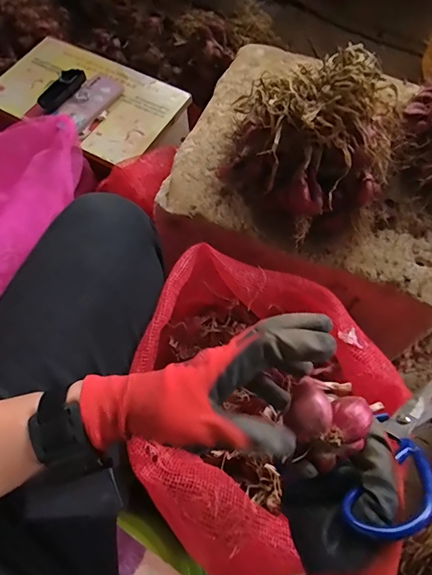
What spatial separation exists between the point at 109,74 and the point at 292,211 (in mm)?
603

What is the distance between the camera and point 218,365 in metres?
0.302

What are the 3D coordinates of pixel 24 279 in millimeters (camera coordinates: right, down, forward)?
(-189, -8, 415)

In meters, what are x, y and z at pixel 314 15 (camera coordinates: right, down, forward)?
(0.341, -0.937, 1.448)

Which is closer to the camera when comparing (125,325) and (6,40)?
(125,325)

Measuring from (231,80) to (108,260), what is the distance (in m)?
0.460

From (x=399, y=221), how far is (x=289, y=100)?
9.20 inches

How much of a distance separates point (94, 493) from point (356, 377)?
0.960 ft

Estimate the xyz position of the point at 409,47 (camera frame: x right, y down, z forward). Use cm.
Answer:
(59.1, -73.2, 128.2)

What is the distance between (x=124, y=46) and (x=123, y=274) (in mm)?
874

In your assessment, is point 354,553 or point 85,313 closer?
point 354,553

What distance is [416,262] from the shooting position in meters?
0.570

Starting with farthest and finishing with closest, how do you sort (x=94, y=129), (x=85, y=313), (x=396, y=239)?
(x=94, y=129) > (x=396, y=239) > (x=85, y=313)

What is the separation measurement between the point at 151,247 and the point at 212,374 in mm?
220

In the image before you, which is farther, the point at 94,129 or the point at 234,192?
the point at 94,129

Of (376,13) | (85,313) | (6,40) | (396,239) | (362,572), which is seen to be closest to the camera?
(362,572)

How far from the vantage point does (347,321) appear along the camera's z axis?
0.496 metres

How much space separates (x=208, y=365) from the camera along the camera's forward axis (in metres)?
0.303

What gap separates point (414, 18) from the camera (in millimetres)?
1434

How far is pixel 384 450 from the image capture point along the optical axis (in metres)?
0.312

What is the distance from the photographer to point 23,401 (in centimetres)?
30.4

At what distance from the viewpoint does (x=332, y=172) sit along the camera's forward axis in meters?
0.543

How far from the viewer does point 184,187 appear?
0.629m
